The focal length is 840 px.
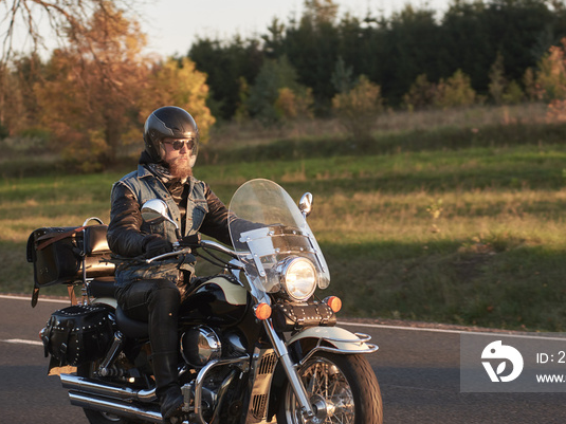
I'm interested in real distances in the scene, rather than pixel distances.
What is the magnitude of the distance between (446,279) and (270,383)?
29.4 ft

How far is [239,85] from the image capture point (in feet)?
259

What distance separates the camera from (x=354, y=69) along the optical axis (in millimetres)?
73852

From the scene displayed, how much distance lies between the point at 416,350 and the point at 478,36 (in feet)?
197

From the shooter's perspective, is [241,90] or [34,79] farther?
[241,90]

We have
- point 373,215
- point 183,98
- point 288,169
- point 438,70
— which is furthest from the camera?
point 438,70

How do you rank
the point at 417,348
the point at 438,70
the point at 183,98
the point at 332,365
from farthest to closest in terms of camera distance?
the point at 438,70 > the point at 183,98 > the point at 417,348 > the point at 332,365

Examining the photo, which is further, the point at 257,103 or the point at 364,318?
the point at 257,103

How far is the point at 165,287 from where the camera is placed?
204 inches

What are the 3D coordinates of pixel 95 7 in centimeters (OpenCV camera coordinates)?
(-485, -528, 2182)

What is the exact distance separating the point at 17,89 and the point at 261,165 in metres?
17.9

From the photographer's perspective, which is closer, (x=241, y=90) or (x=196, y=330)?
(x=196, y=330)

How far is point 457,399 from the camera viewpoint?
6.77m

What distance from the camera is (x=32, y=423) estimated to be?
6.47m

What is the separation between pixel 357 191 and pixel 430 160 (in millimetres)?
5273

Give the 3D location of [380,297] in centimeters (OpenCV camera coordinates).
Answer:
(160, 140, 1380)

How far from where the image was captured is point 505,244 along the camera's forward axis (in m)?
14.2

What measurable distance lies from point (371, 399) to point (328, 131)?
42.9 meters

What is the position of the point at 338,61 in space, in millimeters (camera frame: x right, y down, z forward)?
(4708, -12855, 71932)

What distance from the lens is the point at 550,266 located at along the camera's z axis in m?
13.0

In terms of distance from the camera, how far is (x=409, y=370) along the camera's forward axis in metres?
7.95

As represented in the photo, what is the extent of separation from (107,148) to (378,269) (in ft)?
117

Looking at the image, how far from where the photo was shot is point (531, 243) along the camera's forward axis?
14.0m
